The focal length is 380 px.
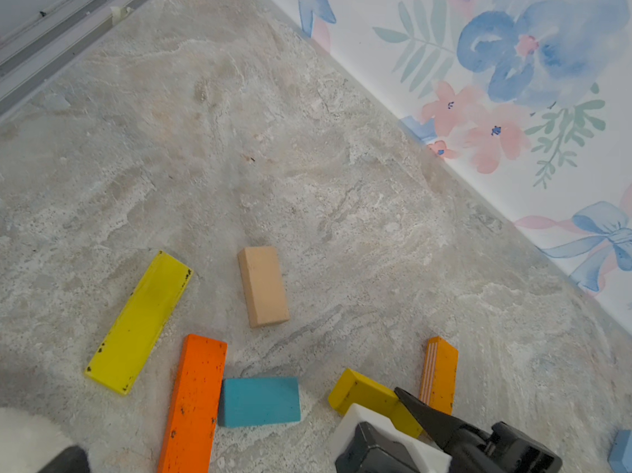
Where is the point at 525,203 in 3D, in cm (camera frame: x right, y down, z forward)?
(29.3, -4.3, 57.6)

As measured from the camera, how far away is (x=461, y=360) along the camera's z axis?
40.9 centimetres

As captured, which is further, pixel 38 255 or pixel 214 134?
pixel 214 134

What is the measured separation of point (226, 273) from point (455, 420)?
0.606 feet

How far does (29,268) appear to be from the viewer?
21.7 cm

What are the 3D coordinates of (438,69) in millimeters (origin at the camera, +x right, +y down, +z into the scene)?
(145, -190, 483)

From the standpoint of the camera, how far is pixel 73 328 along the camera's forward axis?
220mm

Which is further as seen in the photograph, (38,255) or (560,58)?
(560,58)

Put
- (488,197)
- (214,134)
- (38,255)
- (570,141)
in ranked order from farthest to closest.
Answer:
(488,197) → (570,141) → (214,134) → (38,255)

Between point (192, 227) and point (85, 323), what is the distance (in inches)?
3.95

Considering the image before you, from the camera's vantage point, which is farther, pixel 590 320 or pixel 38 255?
pixel 590 320

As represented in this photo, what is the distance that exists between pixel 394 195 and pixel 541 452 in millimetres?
268

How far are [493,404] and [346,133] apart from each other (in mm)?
314

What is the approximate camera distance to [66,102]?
266 mm

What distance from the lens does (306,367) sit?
0.303 meters

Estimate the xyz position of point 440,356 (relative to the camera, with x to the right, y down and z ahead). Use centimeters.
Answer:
(11.5, 10.8, 37.3)

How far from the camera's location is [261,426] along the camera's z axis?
267 mm

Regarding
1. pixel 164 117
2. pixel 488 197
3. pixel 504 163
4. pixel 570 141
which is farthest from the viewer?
pixel 488 197

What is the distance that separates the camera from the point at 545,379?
1.581 feet

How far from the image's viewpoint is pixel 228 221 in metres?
0.309

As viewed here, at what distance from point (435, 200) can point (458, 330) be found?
15.0 centimetres

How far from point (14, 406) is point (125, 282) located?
9.0 cm

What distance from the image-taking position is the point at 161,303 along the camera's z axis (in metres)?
0.243
